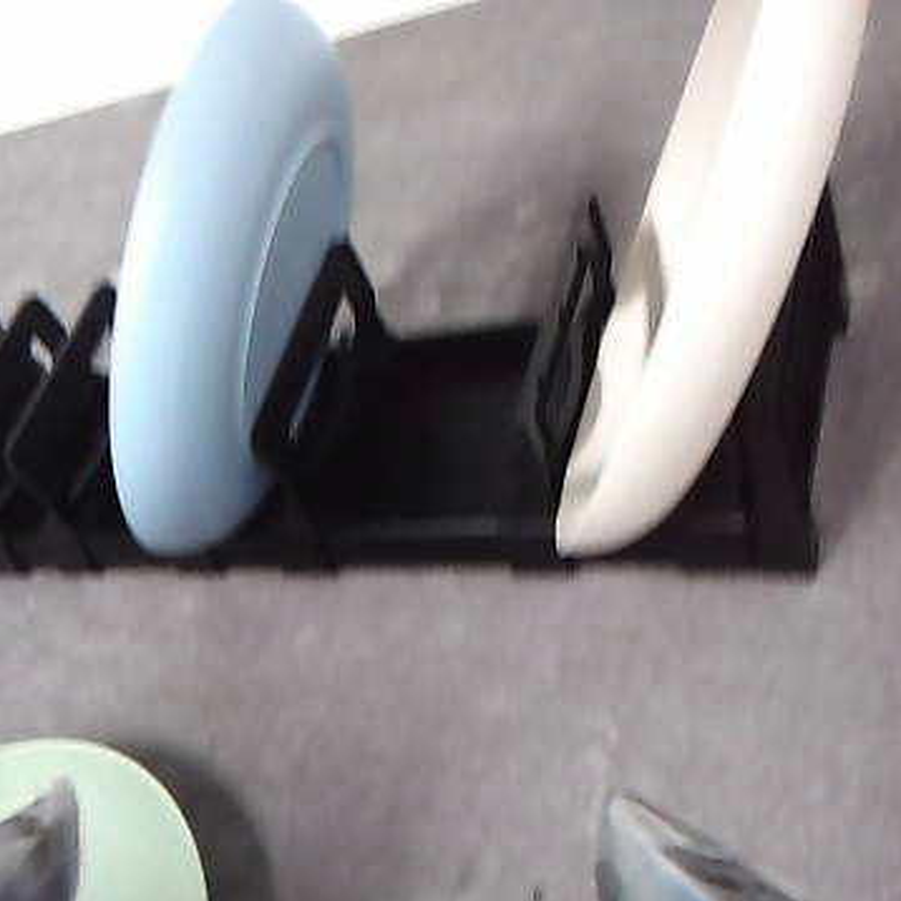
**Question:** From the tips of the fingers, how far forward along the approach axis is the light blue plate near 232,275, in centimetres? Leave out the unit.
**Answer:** 23.1

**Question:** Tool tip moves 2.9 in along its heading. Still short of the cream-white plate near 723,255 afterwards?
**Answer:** Yes.

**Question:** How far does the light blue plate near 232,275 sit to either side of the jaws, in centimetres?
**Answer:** left: 3.1

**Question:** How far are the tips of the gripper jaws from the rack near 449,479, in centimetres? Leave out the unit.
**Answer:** 32.2

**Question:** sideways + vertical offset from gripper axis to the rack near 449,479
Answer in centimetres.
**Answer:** right: 4.4; down: 4.4

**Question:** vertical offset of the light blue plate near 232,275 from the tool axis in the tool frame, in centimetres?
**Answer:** up: 4.1

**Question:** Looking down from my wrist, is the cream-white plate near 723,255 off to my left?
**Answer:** No.

